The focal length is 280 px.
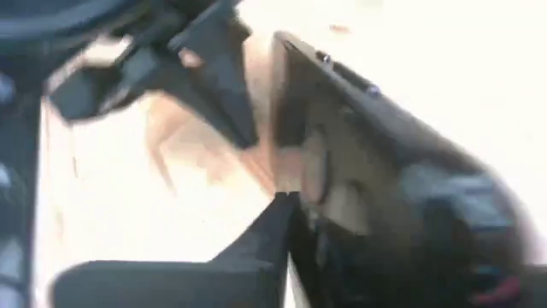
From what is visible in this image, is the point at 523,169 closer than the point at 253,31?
Yes

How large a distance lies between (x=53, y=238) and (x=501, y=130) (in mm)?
316

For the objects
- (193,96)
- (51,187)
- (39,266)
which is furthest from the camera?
(51,187)

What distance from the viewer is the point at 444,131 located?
138mm

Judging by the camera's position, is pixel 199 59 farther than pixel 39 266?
No

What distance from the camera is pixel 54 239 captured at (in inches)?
8.89

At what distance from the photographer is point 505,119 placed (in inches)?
5.05

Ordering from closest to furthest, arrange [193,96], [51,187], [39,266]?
[193,96]
[39,266]
[51,187]

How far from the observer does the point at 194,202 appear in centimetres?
18.2

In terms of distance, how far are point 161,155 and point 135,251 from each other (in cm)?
7.5

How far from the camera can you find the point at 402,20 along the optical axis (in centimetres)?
18.5

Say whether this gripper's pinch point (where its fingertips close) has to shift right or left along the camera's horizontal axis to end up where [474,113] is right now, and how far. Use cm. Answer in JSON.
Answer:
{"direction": "right", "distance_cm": 8.9}

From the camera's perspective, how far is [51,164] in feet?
0.947

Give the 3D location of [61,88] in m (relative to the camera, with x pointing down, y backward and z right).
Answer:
(-0.042, -0.171, -0.133)

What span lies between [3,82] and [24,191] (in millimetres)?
216

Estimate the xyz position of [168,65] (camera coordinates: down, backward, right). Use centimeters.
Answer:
(-5.3, -16.3, -6.3)

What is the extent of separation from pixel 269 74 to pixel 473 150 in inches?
5.68

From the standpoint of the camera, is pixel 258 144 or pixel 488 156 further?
pixel 258 144

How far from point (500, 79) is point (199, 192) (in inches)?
7.18

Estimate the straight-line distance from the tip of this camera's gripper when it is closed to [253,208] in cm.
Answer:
5.8

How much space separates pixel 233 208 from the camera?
0.548 feet

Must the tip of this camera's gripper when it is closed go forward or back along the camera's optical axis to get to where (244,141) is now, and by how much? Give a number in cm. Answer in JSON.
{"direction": "forward", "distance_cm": 7.8}

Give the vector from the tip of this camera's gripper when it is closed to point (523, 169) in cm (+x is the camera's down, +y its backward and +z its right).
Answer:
(-1.3, -0.7, 9.5)

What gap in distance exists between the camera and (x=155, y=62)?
0.160 m

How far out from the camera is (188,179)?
0.195 meters

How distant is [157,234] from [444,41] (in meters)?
0.216

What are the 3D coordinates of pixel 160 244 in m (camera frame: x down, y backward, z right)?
(0.057, -0.176, -0.073)
